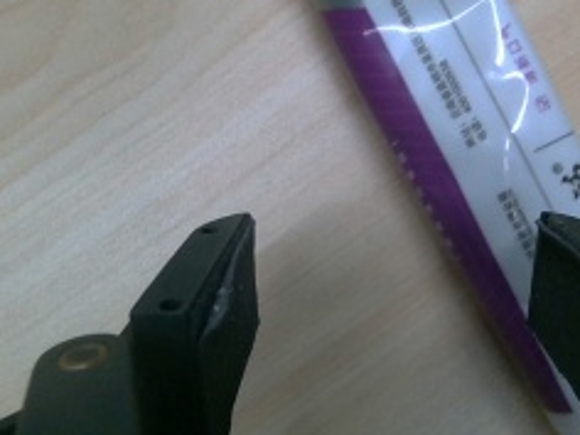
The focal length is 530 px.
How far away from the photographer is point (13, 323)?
132 millimetres

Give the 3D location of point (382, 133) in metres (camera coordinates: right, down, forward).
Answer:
(0.024, -0.022, 0.135)

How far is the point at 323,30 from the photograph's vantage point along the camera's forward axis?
13.7 centimetres

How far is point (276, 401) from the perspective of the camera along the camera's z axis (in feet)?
0.432

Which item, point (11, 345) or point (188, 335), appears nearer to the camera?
point (188, 335)

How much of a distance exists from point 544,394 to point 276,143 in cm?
8.3

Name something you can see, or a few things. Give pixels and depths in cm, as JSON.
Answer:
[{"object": "tube", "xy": [460, 109], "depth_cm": 11.3}]

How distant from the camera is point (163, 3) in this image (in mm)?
137

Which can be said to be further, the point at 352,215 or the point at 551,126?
the point at 352,215

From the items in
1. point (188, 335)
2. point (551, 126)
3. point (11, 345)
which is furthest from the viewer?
point (11, 345)

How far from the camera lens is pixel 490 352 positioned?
13.2cm

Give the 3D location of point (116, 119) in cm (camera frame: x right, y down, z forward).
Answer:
(-4.2, -2.4, 13.5)

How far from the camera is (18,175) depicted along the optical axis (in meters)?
0.134

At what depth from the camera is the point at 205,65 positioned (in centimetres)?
13.6

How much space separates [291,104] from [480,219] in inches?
2.17

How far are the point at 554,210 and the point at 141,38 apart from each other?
0.348ft

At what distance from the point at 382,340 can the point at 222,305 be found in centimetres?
6.9

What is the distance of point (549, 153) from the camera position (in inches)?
4.23
